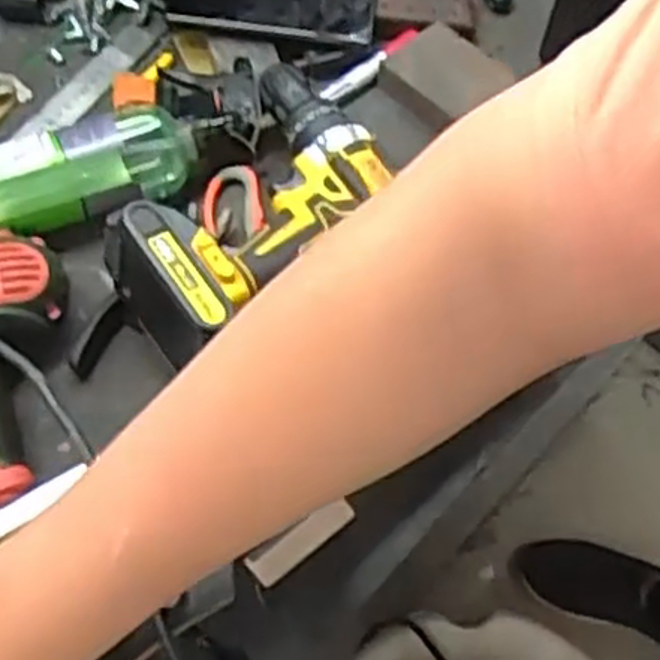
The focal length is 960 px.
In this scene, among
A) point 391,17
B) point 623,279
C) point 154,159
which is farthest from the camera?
point 391,17

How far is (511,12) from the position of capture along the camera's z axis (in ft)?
2.657

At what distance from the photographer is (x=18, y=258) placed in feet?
2.003

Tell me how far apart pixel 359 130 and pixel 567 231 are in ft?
1.319

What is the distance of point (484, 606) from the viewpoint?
53.71 inches

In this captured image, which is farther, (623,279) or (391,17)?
(391,17)

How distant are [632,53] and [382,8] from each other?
54.1 centimetres

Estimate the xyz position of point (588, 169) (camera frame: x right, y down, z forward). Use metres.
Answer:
(0.076, -0.047, 0.280)

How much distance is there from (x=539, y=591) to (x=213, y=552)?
41.61 inches

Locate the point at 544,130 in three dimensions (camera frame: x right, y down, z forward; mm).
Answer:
(67, -63, 300)

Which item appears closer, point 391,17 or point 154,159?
point 154,159

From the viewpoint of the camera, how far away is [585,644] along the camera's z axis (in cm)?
130.7

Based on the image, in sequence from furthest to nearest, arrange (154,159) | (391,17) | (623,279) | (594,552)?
1. (594,552)
2. (391,17)
3. (154,159)
4. (623,279)

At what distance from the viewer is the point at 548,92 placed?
0.308m

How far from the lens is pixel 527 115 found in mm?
311

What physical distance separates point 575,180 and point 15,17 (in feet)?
2.096

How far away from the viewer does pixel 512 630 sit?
0.872m

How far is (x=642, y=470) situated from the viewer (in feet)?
4.429

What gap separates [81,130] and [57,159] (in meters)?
0.029

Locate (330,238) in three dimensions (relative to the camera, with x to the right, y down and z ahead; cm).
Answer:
(0.0, -3.4, 35.8)

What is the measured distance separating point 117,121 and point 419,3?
283mm

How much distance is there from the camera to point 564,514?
4.462 ft
